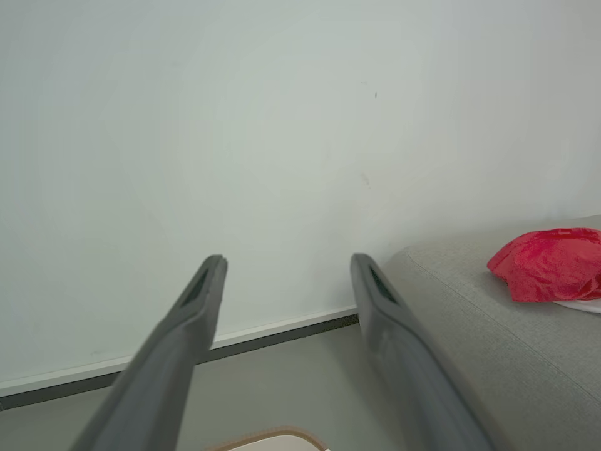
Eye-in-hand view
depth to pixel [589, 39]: 0.80 m
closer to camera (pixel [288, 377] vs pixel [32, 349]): Pixel [32, 349]
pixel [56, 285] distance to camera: 0.47 m
